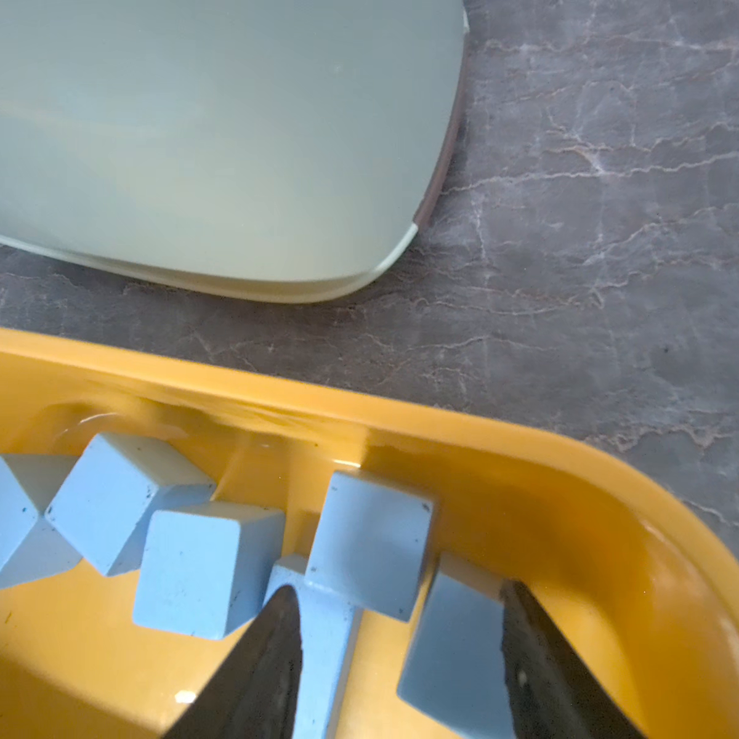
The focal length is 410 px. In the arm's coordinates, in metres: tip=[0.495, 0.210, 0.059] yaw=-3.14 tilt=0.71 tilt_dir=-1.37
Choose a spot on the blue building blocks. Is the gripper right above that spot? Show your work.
Blue building blocks: at (453, 641)
Going straight down, the gripper lands at: (410, 588)
Offset right in the image: about 0.011 m
Offset up in the image: about -0.011 m
Image right, in the arm's axes = (cos(yaw), sin(yaw)) = (cos(-3.14), sin(-3.14)) = (-1.000, -0.002)
Image up, in the arm's axes = (-sin(yaw), cos(yaw)) = (0.002, -1.000)
Move = offset right * image right + offset up * image up = 0.011 * (-1.000, -0.002) + (-0.011) * (0.002, -1.000) = (-0.011, 0.011) m
New position = tip + move = (0.495, 0.210) + (-0.011, 0.011) = (0.484, 0.221) m
Distance to move = sqrt((-0.011)^2 + 0.011^2) = 0.016 m
Lined up (within 0.02 m)? 0.016 < 0.02, so yes
